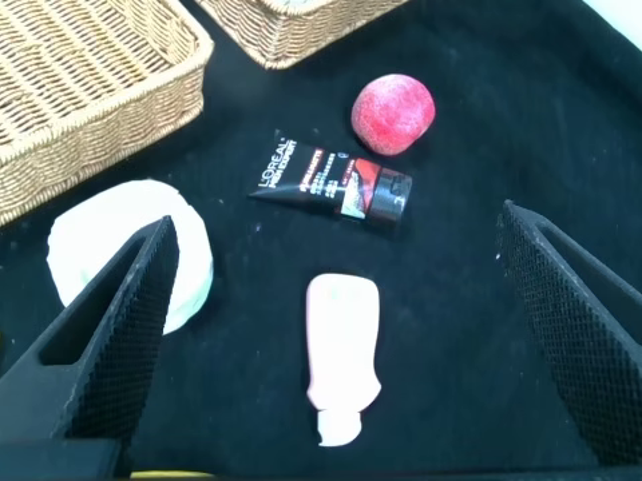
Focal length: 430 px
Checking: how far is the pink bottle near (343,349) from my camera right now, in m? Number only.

0.298

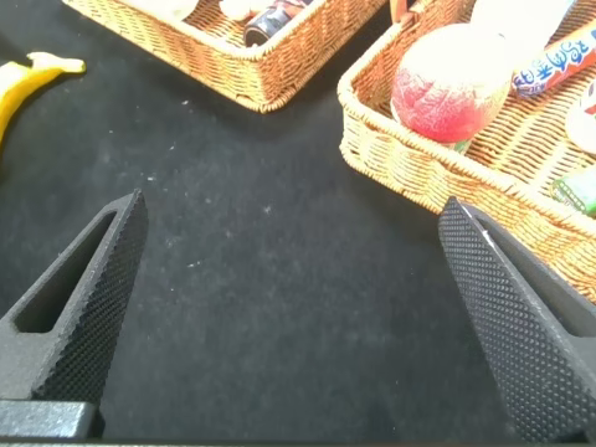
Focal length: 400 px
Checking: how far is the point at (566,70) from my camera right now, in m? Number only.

0.321

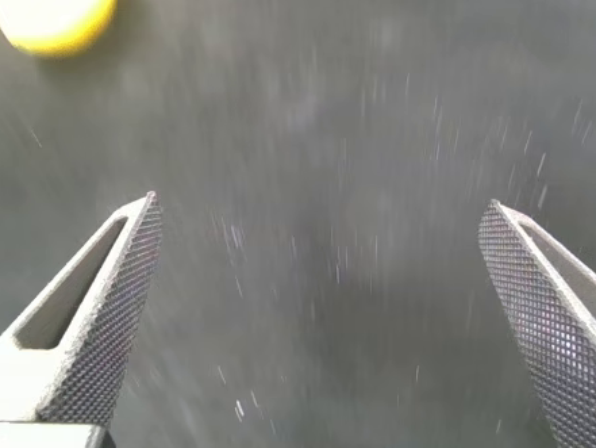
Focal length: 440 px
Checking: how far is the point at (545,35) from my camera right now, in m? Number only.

0.270

